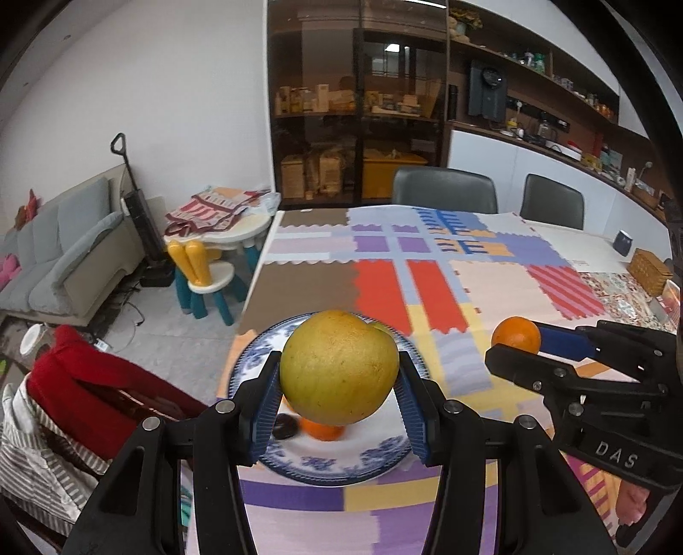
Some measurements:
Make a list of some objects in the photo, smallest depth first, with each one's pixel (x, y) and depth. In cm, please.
1. blue and white plate: [368, 448], 21.0 cm
2. dark gray chair: [439, 188], 69.3 cm
3. yellow rabbit-ear chair: [199, 272], 111.8 cm
4. black vacuum cleaner: [159, 272], 155.0 cm

